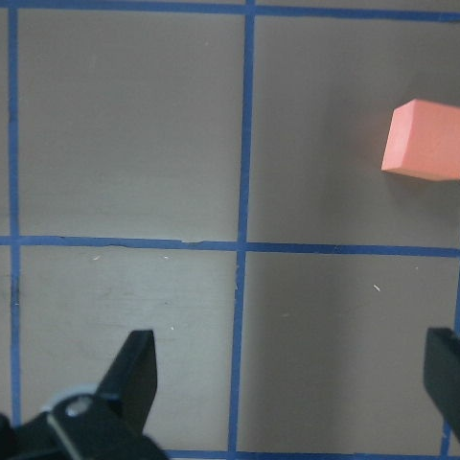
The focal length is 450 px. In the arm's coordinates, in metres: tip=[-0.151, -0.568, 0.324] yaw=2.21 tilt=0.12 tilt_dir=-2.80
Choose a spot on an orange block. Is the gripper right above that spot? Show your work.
Orange block: pixel (428, 139)
Where the gripper would land: (265, 236)
Error right in the image ≈ 0.149 m
Error up in the image ≈ 0.093 m
Image right, in the arm's axes = (cos(yaw), sin(yaw)) = (cos(2.21), sin(2.21)) = (-0.597, 0.803)
Image up, in the arm's axes = (-sin(yaw), cos(yaw)) = (-0.803, -0.597)
Move = error right × image right + error up × image up = 0.149 × (-0.597, 0.803) + 0.093 × (-0.803, -0.597) = (-0.164, 0.064) m
New position = tip + move = (-0.151, -0.568) + (-0.164, 0.064) = (-0.315, -0.504) m
Distance to move = √((-0.164)² + 0.064²) = 0.176 m
Lined up (within 0.02 m)? 0.176 ≥ 0.02, so no
